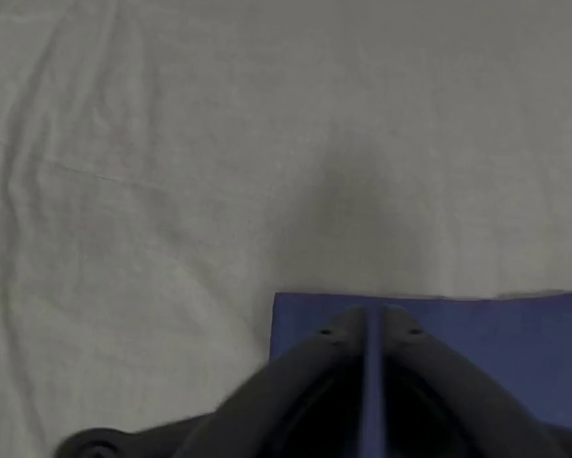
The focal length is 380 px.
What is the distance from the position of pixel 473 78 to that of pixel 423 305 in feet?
0.706

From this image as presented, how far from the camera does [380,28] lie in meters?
0.333

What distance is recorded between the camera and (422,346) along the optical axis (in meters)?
0.086

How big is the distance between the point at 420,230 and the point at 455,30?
24.4 cm

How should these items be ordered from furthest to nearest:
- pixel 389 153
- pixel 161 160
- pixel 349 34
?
1. pixel 349 34
2. pixel 161 160
3. pixel 389 153

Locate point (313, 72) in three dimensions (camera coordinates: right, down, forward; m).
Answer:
(0.021, -0.136, 0.309)

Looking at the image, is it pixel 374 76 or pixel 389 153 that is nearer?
pixel 389 153

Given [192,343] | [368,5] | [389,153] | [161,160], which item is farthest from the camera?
[368,5]

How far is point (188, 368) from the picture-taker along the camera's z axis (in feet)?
0.700

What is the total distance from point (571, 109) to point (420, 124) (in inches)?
6.07

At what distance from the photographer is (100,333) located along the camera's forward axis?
0.745 ft

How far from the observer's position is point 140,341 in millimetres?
223

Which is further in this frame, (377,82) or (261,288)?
(377,82)

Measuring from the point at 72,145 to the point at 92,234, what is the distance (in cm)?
9.6

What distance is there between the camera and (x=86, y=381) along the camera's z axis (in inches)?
8.42

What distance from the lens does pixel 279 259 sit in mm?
236

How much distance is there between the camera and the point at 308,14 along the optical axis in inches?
14.06

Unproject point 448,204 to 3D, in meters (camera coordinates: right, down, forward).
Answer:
(0.108, -0.014, 0.236)

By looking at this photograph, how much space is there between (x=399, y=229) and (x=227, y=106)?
171mm

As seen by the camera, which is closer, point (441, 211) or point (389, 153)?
point (441, 211)

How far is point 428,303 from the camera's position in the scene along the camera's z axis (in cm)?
21.0

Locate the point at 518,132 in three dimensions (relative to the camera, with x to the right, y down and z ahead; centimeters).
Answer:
(18.6, -7.3, 25.5)

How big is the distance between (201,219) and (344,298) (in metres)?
0.107
